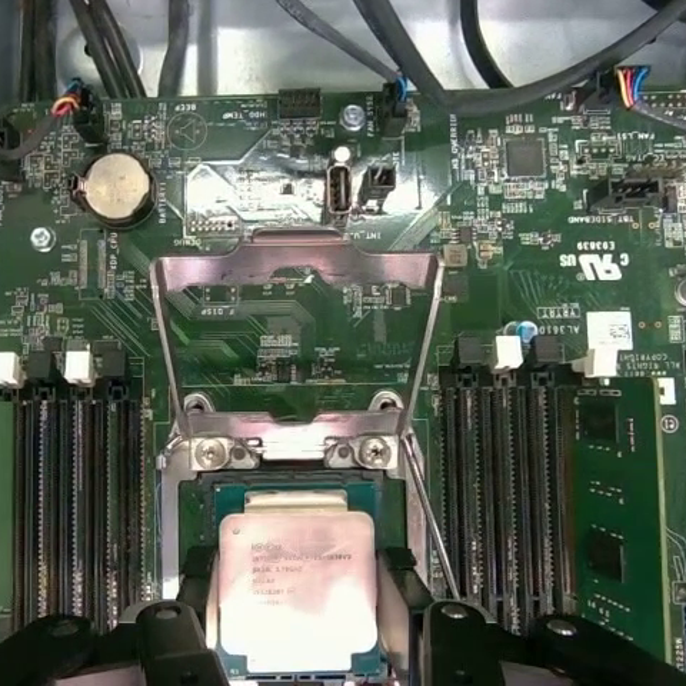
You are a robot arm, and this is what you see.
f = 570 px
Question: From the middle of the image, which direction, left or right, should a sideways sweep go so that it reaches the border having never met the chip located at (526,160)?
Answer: left

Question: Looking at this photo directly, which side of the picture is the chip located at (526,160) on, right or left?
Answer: right

